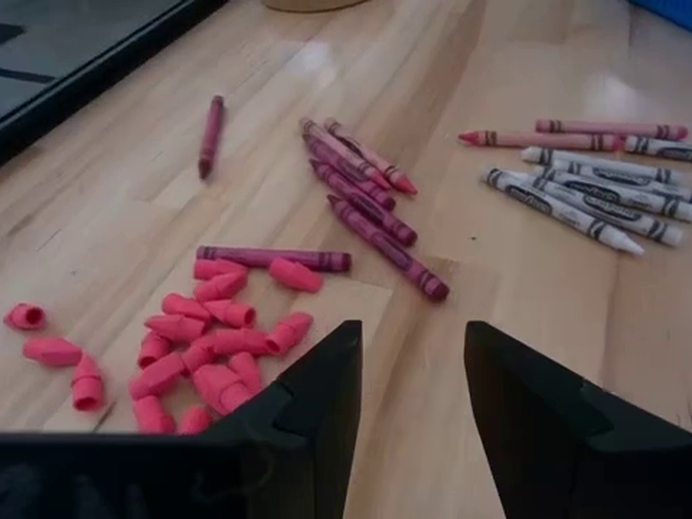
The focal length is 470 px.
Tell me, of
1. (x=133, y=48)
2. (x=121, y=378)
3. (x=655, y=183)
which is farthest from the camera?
(x=133, y=48)

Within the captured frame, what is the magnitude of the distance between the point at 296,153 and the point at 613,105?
0.206m

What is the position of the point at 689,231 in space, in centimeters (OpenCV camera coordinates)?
(16.7, -1.4, 21.5)

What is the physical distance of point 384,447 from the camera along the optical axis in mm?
167

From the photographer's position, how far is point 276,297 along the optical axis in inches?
8.67

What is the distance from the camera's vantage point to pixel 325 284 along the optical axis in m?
0.222

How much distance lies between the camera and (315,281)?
0.721 ft

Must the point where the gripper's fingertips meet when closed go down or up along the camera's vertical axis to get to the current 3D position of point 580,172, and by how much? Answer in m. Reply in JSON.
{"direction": "up", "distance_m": 0.068}

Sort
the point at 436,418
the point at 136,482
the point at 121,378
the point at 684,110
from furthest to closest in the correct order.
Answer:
the point at 684,110 > the point at 121,378 > the point at 436,418 > the point at 136,482

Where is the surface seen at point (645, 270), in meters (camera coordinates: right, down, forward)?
(0.137, 0.005, 0.204)

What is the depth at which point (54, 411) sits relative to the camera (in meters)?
0.194

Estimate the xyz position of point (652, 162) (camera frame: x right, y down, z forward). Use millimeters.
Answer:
(173, -55, 252)

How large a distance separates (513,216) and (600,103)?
0.127 m

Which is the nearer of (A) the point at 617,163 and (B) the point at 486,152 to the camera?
(A) the point at 617,163

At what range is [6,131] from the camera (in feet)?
1.089

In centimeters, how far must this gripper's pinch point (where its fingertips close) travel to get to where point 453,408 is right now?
7.8

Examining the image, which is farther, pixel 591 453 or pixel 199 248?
pixel 199 248

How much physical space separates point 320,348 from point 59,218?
255 mm

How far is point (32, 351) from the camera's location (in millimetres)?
206

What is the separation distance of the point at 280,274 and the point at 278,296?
10 millimetres

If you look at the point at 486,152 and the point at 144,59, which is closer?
the point at 486,152

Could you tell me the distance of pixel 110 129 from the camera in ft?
1.131

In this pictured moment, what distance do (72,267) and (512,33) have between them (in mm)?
357

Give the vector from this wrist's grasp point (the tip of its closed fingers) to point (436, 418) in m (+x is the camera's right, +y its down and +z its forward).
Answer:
(0.017, 0.039, 0.063)

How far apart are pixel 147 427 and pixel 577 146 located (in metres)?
0.260

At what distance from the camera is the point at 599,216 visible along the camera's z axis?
0.739 feet

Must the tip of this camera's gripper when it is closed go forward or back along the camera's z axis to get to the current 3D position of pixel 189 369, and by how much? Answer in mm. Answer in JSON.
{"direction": "forward", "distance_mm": 80}
